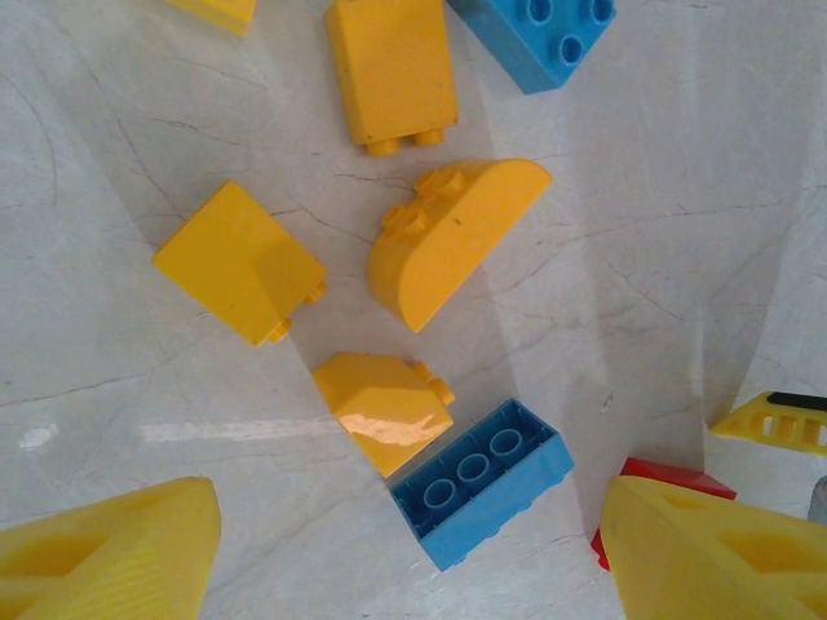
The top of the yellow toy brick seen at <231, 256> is 1.6cm above the floor.
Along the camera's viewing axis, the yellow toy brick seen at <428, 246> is 14.5cm out.
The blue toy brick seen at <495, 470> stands 3.2cm high.
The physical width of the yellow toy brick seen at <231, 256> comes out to 3.8cm.
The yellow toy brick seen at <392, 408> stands 3.2cm high.
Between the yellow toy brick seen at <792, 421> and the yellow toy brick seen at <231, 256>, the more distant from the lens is the yellow toy brick seen at <792, 421>.
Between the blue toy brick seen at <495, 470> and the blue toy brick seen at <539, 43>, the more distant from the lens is the blue toy brick seen at <495, 470>.
